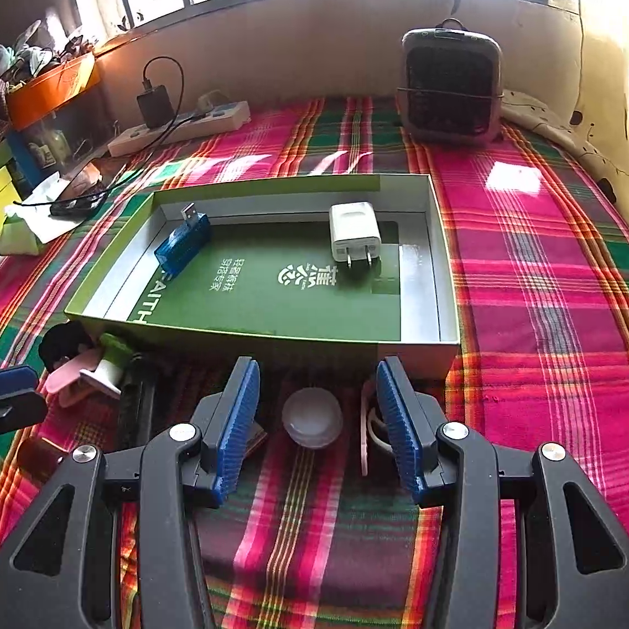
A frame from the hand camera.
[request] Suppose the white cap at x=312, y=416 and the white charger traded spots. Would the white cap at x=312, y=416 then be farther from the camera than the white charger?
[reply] yes
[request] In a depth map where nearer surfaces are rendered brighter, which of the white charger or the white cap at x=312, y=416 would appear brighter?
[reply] the white cap
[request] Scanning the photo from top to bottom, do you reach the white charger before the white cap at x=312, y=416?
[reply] yes
